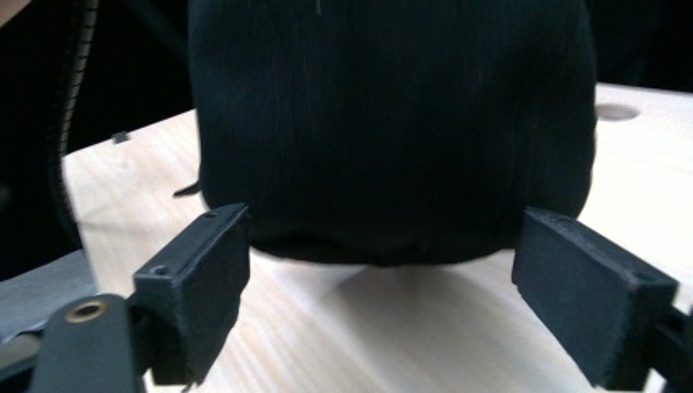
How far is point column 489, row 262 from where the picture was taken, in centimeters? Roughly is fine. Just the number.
25

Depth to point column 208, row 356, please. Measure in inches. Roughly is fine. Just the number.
3

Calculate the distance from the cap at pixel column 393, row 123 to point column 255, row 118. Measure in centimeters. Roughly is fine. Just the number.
4

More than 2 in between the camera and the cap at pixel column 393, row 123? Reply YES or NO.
YES

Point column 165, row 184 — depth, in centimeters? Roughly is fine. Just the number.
42

